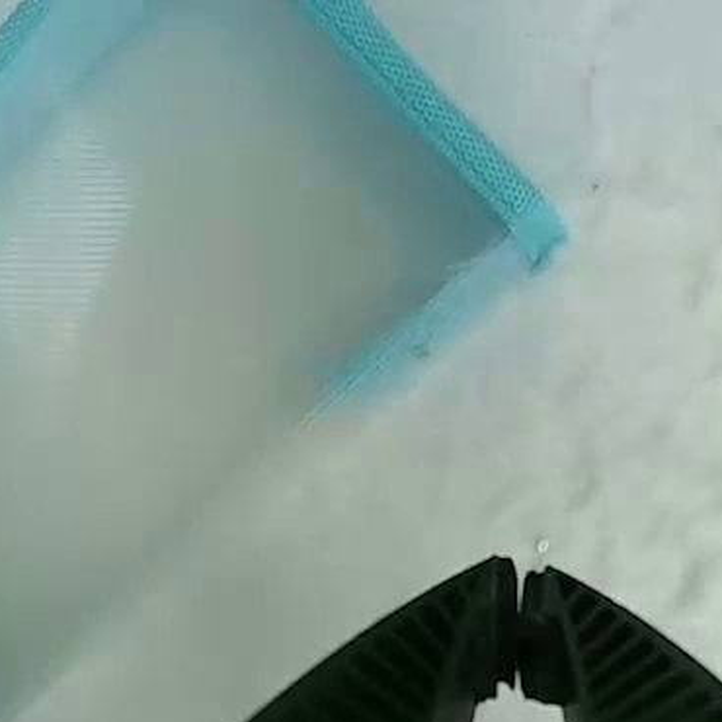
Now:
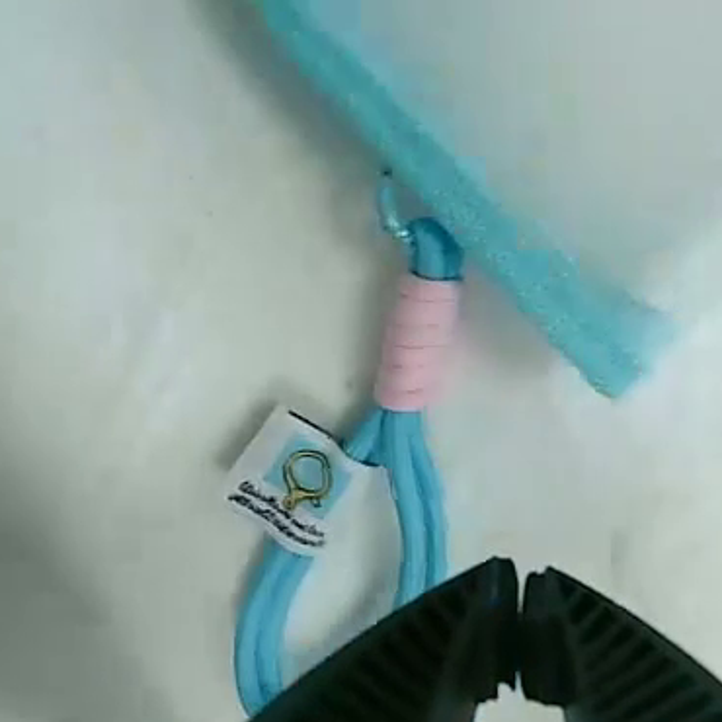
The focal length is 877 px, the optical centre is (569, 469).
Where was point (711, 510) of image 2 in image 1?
hidden
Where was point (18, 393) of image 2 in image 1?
out of view
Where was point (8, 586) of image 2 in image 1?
out of view
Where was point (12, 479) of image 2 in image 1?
out of view
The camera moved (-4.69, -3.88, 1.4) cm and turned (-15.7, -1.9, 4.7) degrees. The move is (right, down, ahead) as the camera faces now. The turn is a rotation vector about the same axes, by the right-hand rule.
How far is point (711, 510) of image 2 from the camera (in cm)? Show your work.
In image 1: hidden, so can't triangulate
Estimated depth ≈ 20.6 cm
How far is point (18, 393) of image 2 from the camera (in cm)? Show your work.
In image 1: out of view, so can't triangulate
Estimated depth ≈ 21.1 cm
